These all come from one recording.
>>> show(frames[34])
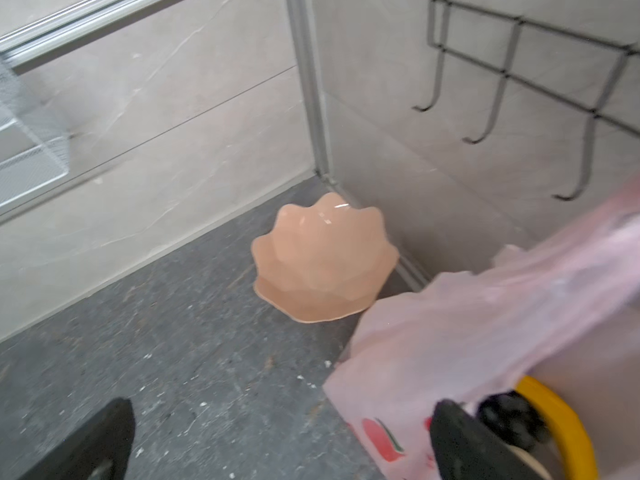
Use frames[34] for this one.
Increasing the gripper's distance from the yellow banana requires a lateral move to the left.
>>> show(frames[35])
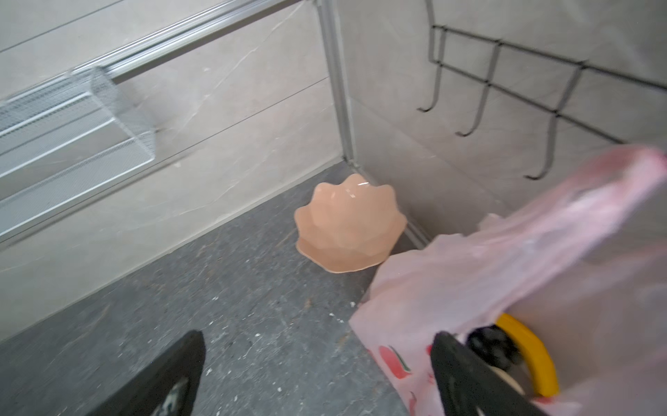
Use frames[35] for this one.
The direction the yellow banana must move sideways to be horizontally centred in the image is left.
